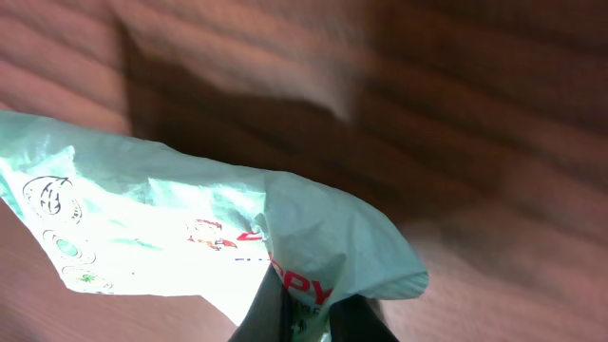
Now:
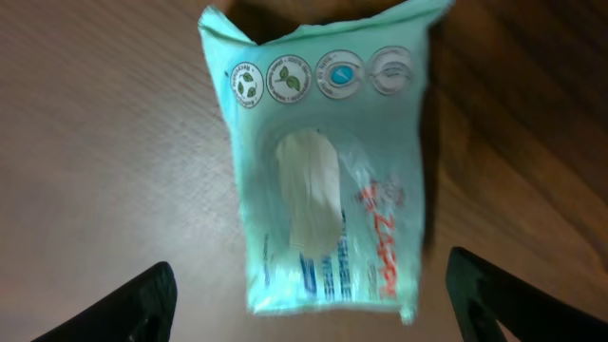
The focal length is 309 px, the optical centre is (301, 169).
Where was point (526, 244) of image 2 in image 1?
out of view
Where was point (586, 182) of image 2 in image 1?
out of view
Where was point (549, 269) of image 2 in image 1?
out of view
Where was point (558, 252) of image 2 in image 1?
out of view
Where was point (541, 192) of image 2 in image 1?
out of view
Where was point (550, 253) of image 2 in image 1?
out of view
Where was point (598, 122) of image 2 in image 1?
out of view
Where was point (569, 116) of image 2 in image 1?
out of view
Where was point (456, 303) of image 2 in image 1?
on the gripper
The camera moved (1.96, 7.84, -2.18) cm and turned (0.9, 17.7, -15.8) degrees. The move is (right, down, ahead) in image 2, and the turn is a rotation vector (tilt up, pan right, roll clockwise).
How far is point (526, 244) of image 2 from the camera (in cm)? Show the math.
In image 1: out of view, so can't triangulate
Depth by eye ≈ 13.6 cm
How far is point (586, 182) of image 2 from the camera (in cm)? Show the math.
In image 1: out of view, so can't triangulate
Depth by eye ≈ 12.5 cm
